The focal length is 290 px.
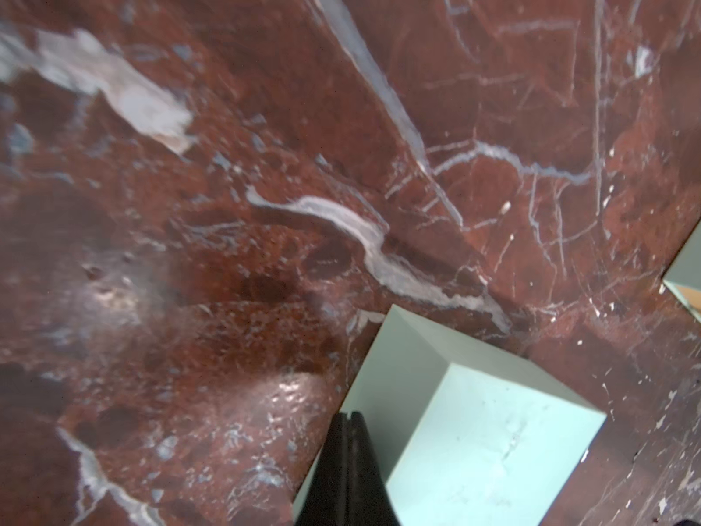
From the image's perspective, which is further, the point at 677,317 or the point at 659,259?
the point at 677,317

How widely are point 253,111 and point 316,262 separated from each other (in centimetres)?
4.5

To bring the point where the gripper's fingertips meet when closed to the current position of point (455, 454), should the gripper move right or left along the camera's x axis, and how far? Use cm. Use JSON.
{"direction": "right", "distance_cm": 3.4}

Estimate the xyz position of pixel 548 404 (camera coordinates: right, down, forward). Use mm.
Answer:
(69, 46, 104)

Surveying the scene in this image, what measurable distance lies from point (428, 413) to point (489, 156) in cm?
8.5

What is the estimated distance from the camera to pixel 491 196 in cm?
11.4

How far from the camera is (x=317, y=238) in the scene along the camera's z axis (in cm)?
9.5

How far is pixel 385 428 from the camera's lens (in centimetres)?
9.2

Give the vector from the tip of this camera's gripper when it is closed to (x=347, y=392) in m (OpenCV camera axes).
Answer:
(0.000, -0.002, 0.022)

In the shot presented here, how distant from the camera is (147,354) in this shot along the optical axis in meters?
0.088

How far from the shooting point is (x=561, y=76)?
10.9cm

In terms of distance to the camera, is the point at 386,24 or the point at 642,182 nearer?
the point at 386,24

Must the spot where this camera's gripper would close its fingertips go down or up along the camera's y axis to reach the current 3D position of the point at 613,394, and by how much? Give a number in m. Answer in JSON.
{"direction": "down", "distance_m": 0.029}

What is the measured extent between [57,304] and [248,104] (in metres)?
0.070

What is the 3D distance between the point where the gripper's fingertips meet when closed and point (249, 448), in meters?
0.042

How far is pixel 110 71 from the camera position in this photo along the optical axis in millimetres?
67

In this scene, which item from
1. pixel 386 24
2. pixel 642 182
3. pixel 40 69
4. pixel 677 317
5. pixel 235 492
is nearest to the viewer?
pixel 40 69

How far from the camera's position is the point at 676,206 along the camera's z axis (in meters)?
0.156

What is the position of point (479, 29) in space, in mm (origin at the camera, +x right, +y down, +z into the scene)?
(41, -69, 94)

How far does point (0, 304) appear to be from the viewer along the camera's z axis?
0.072 metres

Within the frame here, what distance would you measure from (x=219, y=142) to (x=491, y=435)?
11.7cm

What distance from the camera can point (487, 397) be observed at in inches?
3.57

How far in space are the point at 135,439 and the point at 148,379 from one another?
0.84 inches

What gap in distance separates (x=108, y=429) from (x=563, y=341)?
0.199m

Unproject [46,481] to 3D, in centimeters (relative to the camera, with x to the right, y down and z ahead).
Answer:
(-9.2, 6.2, 8.8)

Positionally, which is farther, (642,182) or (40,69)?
(642,182)

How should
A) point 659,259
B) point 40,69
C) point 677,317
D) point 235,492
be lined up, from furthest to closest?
point 677,317 → point 659,259 → point 235,492 → point 40,69
